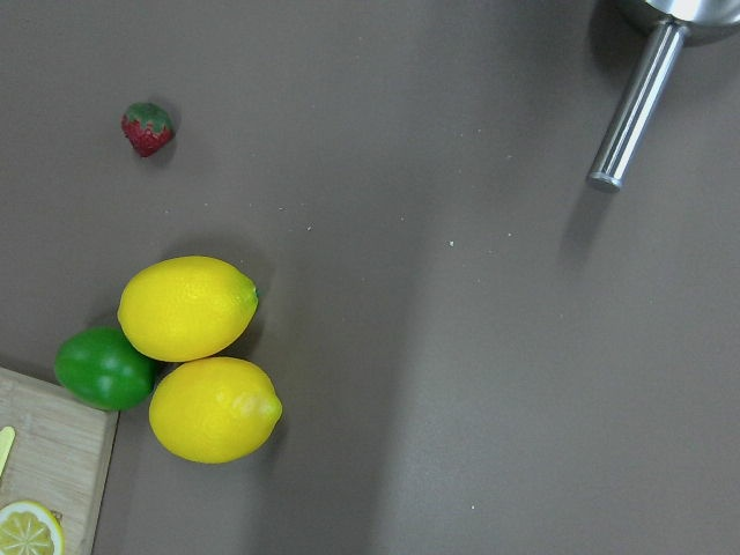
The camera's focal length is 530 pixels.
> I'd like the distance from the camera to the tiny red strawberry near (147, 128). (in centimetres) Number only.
35.6
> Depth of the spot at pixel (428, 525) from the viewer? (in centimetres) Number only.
36.0
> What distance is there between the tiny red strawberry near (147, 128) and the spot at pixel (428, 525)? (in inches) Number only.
12.8
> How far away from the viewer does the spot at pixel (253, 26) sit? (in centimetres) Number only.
36.9
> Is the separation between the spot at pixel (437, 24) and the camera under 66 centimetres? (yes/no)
Yes.
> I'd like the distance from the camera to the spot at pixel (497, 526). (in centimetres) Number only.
35.2
